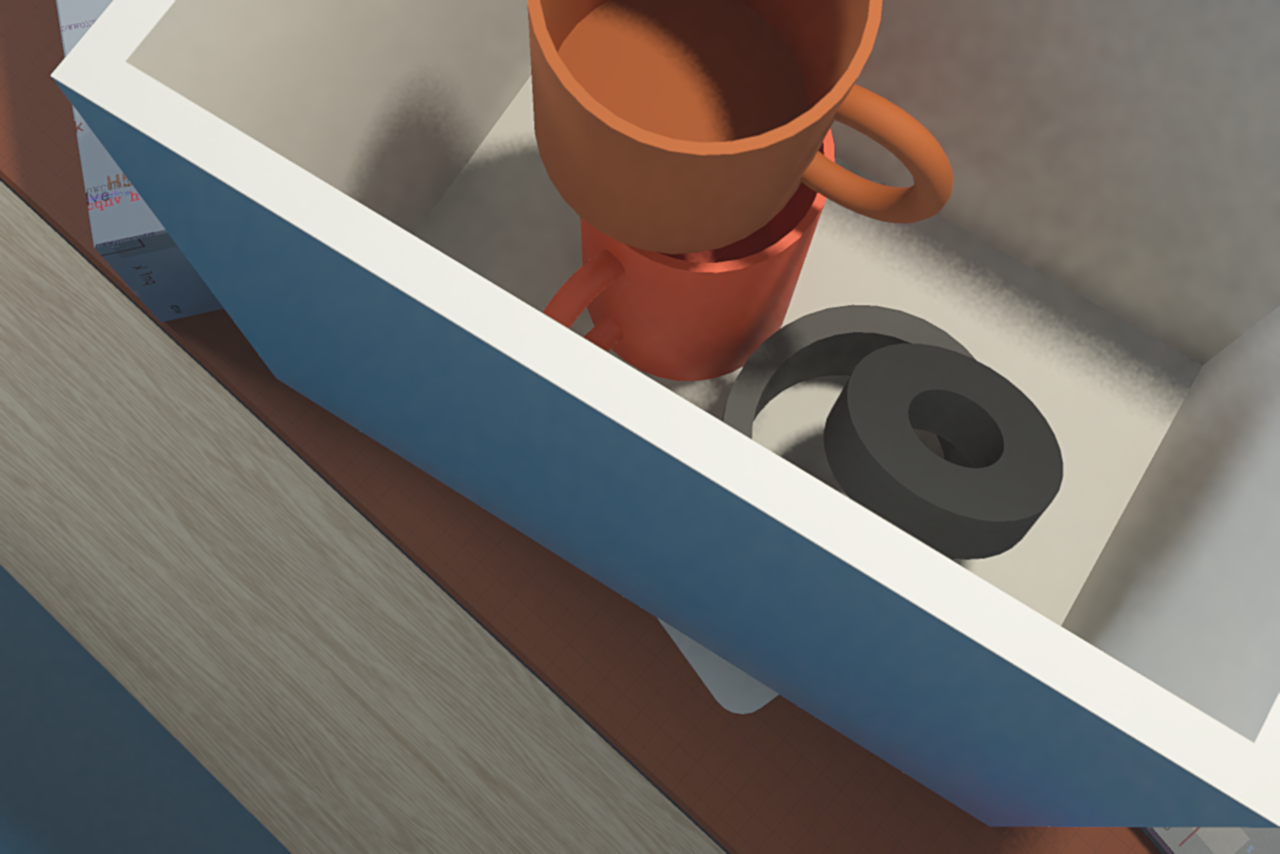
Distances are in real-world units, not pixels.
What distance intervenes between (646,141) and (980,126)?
0.611 feet

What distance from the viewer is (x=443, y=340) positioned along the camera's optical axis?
31.9cm

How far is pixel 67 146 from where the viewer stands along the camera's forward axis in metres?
0.548

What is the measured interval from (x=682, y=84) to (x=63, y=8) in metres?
0.220

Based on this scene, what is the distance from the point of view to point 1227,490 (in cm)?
40.1

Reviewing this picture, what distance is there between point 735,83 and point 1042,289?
6.82 inches

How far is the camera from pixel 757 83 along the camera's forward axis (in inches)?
16.81

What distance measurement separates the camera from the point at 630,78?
42.5cm

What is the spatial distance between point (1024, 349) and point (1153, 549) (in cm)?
11.3

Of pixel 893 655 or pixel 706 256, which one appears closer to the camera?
pixel 893 655

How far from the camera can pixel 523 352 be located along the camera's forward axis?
0.297 metres

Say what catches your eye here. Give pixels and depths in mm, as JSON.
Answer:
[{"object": "mug", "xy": [714, 98], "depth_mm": 426}]

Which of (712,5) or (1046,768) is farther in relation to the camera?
(712,5)

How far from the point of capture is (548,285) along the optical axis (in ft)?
1.749

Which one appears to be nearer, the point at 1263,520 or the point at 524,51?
the point at 1263,520

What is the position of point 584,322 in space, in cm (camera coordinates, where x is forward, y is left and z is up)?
(52.9, 2.1, 3.9)

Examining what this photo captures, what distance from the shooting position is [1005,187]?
1.644 feet

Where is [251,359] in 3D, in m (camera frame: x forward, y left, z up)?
(0.526, 0.144, 0.025)
